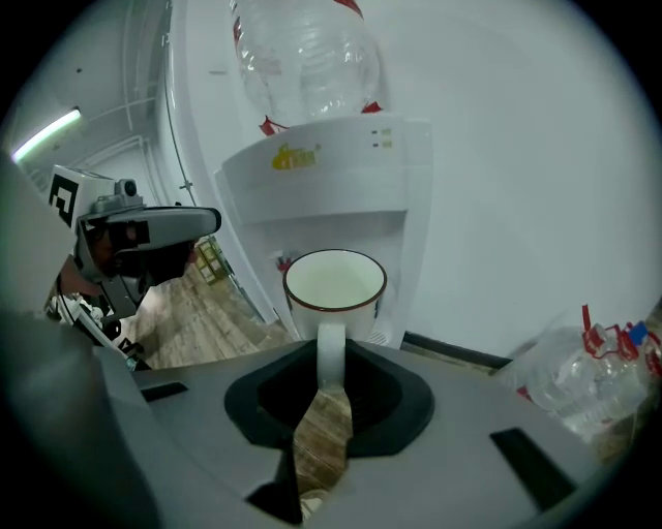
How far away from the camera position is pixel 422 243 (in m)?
0.183

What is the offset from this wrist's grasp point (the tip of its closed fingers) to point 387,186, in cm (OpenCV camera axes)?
(6.6, -13.6, 4.6)

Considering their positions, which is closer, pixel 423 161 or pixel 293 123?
pixel 423 161

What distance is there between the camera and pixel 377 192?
0.520ft

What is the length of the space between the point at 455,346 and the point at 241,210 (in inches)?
34.05

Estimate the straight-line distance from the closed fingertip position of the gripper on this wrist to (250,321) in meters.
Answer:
1.128

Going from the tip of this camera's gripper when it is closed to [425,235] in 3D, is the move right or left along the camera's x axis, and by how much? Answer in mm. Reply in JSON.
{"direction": "right", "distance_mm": 123}

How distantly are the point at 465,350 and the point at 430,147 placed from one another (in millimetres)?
773

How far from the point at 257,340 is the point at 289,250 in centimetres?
88.0

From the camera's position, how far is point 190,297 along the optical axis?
138.6cm

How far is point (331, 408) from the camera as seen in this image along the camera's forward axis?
523 mm

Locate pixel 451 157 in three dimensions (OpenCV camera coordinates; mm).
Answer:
(276, -247, 268)

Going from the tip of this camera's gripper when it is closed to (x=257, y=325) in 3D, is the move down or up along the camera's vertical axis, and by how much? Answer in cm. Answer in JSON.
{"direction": "down", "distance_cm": 37.2}

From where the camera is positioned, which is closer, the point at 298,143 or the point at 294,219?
the point at 298,143

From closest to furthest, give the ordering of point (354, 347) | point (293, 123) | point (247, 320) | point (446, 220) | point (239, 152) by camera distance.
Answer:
point (354, 347) < point (239, 152) < point (293, 123) < point (446, 220) < point (247, 320)

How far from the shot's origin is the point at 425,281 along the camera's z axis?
479mm

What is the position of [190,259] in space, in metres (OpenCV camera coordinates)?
(-0.165, -0.005, 0.146)

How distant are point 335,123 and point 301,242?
0.594 ft

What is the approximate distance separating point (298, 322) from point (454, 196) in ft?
1.432

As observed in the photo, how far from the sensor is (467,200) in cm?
29.7

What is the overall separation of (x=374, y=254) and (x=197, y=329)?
1529 millimetres

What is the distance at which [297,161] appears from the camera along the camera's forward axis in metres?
0.158

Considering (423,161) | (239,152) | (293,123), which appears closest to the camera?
(423,161)

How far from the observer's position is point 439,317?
1.699 feet

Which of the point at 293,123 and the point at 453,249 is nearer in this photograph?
the point at 293,123

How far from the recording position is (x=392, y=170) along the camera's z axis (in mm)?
142

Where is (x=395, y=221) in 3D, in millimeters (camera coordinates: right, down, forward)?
(82, -55, 191)
